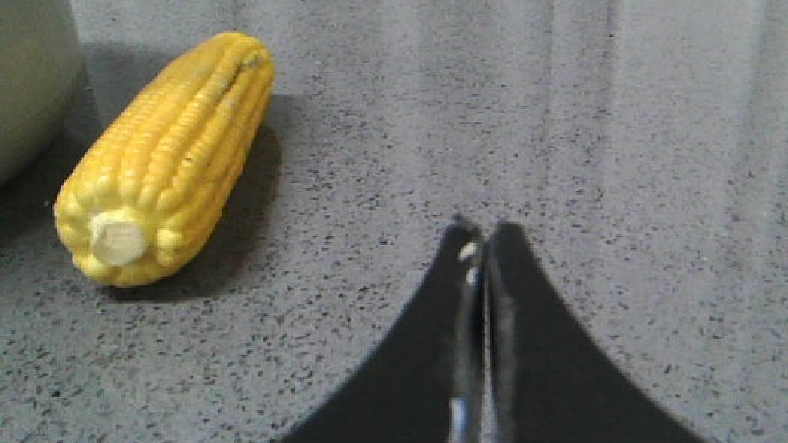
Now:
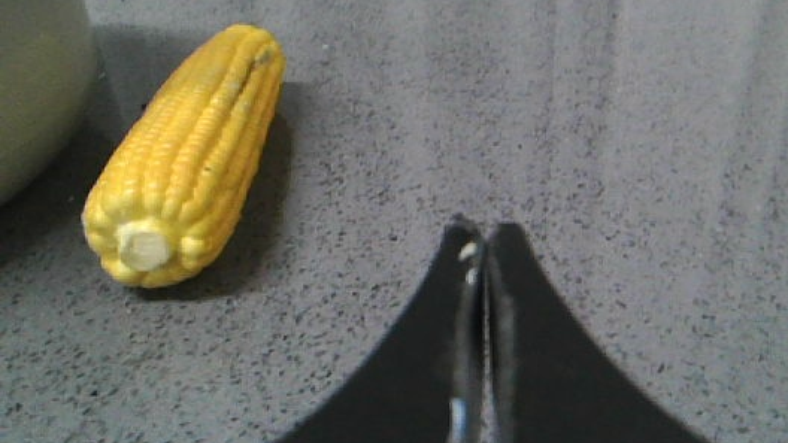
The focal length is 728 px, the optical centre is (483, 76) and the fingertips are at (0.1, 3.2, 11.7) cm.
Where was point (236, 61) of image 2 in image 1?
[224, 62]
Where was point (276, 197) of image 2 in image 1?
[261, 202]
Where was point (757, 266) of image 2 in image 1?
[766, 269]
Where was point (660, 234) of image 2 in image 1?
[663, 238]
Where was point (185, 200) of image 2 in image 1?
[163, 188]
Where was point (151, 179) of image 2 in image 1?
[128, 167]
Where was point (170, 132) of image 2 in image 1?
[152, 123]
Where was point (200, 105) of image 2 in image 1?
[184, 99]
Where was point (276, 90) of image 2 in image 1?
[265, 95]
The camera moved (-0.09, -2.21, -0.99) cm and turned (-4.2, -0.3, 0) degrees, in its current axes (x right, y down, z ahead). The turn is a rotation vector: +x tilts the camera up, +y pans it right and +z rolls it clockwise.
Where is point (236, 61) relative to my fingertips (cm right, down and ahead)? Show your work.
Match in image 1: (224, 62)
Lens distortion: small
Without the rotation = (224, 62) rotated by (4.2, 0.3, 0) degrees = (227, 9)
Disparity in y = 9 − 61 = -52 px
Pixels from centre = 9 − 76 = -67 px
Depth = (focal length × move down − pixels from centre × move ahead) / disparity = (728 × (-2.21) − (-67) × (-0.99)) / (-52) = (-1608.88 − 66.33) / (-52) = -1675.21 / (-52) = 32.2 cm
Right of the camera = (x − centre x) × depth / focal length = (236 − 483) × 32.2 / 728 = -10.9 cm
Down from the camera = (y − centre y) × depth / focal length = (61 − 76) × 32.2 / 728 = -0.7 cm
Offset = (right, down, depth) − fingertips = (-10.9, -0.7, 32.2) − (0.1, 3.2, 11.7) = (-11.0, -3.9, 20.5) cm
Between the fingers? no
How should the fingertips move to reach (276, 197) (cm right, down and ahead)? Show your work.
Match in image 1: (261, 202)
Lens distortion: small
Without the rotation = (261, 202) rotated by (4.2, 0.3, 0) degrees = (267, 147)
Disparity in y = 147 − 197 = -50 px
Pixels from centre = 147 − 76 = 71 px
Depth = (focal length × move down − pixels from centre × move ahead) / disparity = (728 × (-2.21) − 71 × (-0.99)) / (-50) = (-1608.88 − (-70.29)) / (-50) = -1538.59 / (-50) = 30.8 cm
Right of the camera = (x − centre x) × depth / focal length = (276 − 483) × 30.8 / 728 = -8.8 cm
Down from the camera = (y − centre y) × depth / focal length = (197 − 76) × 30.8 / 728 = 5.1 cm
Offset = (right, down, depth) − fingertips = (-8.8, 5.1, 30.8) − (0.1, 3.2, 11.7) = (-8.9, 1.9, 19.1) cm
Between the fingers? no
